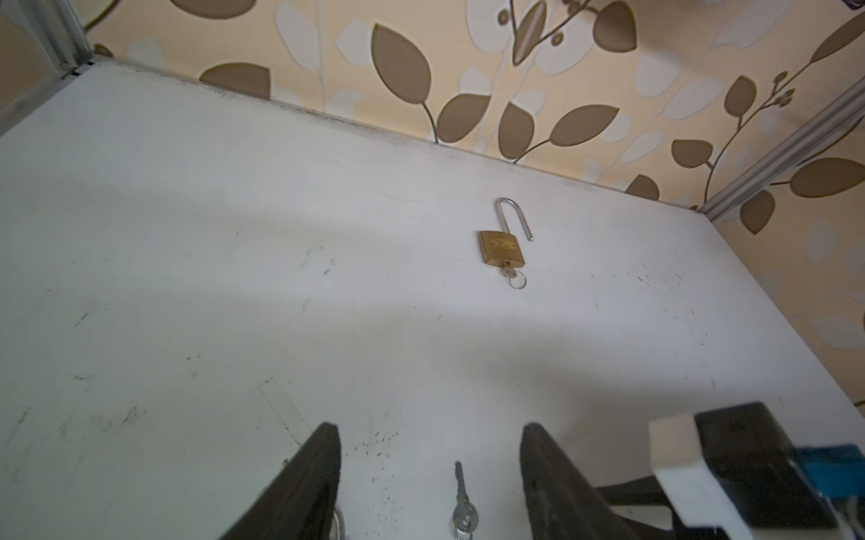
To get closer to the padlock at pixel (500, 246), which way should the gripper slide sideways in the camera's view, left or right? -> right
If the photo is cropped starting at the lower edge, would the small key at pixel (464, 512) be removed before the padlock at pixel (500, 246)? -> yes
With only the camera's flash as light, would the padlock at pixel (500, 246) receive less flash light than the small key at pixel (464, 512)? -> yes
